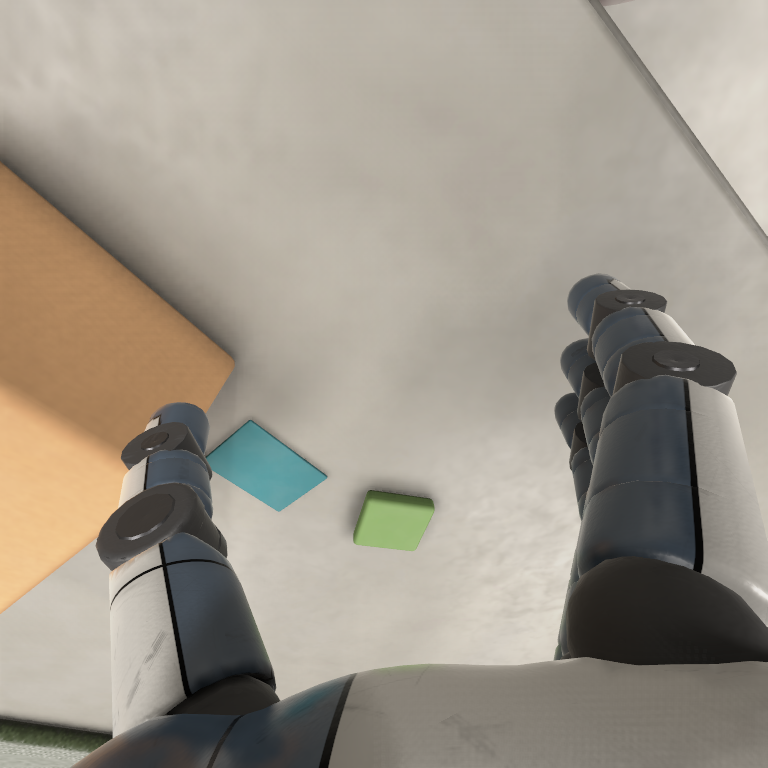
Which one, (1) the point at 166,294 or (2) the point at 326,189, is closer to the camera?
(2) the point at 326,189

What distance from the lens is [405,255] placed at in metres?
0.320

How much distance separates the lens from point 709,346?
15.13 inches

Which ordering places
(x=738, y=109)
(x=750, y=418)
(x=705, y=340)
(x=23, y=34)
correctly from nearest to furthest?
1. (x=23, y=34)
2. (x=705, y=340)
3. (x=750, y=418)
4. (x=738, y=109)

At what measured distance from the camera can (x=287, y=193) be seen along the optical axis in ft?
0.951

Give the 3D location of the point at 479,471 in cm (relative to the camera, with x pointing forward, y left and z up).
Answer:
(46.1, -12.1, -11.1)

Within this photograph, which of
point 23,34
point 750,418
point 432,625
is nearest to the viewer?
point 23,34

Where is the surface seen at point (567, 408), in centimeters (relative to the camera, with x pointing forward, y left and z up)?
(13.7, -6.9, -0.9)

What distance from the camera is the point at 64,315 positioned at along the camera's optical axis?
0.764 ft

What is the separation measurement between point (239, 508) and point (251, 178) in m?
0.381

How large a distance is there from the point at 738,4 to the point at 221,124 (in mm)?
1275

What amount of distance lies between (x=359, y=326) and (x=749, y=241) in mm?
362

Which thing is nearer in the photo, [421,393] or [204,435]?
[204,435]

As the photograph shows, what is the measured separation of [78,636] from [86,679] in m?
0.165

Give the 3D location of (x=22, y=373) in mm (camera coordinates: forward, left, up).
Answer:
(193, 192, 6)

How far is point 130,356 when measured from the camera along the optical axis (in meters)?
0.256

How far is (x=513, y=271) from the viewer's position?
1.089 ft

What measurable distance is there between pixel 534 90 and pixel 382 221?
0.461ft

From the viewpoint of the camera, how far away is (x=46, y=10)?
23.0 centimetres

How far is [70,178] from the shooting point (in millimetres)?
277

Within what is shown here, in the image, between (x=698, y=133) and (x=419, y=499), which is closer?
(x=419, y=499)

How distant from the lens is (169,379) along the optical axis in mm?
273

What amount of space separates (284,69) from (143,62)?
0.307 feet
